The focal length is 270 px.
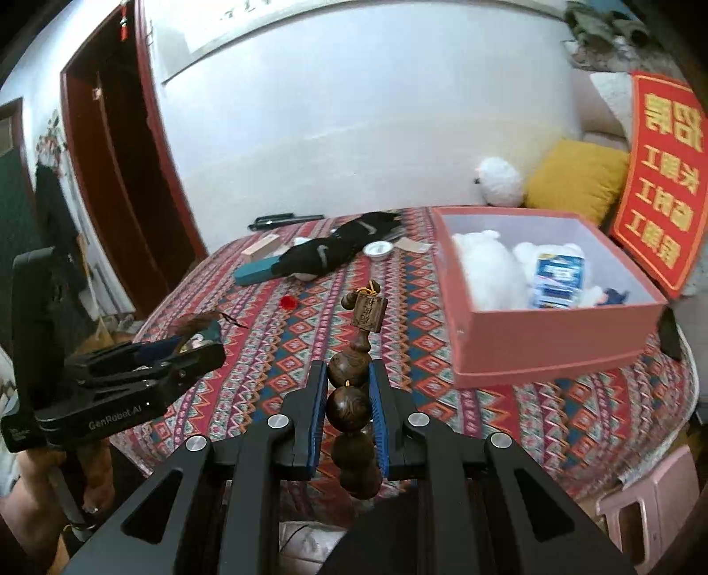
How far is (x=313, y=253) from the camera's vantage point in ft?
2.049

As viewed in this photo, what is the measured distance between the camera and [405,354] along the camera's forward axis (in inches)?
16.15

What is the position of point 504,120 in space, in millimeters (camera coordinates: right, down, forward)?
(569, -658, 718)

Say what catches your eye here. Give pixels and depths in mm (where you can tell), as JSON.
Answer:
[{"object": "blue packet", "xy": [558, 274], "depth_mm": 359}, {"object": "wooden bead bracelet", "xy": [355, 399]}, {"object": "pink box", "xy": [553, 340], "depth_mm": 268}, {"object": "bed", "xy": [420, 319], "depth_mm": 465}]

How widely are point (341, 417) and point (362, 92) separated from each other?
101.9 centimetres

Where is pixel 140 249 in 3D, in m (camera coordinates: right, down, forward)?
(-1.575, -0.385, 1.596)

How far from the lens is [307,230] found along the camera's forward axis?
36.25 inches

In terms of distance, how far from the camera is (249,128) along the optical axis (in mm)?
877

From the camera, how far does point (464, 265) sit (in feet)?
1.201

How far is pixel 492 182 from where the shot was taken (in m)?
0.808

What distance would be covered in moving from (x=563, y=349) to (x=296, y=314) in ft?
1.558

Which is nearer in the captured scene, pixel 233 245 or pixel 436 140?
pixel 436 140

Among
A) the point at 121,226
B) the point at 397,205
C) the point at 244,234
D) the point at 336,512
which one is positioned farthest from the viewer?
the point at 121,226

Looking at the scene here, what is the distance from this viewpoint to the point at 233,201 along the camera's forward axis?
107.6cm

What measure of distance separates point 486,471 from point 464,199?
3.470ft

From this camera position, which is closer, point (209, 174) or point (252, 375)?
point (252, 375)

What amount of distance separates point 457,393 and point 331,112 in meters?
0.963

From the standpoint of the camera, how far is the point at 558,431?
251 millimetres
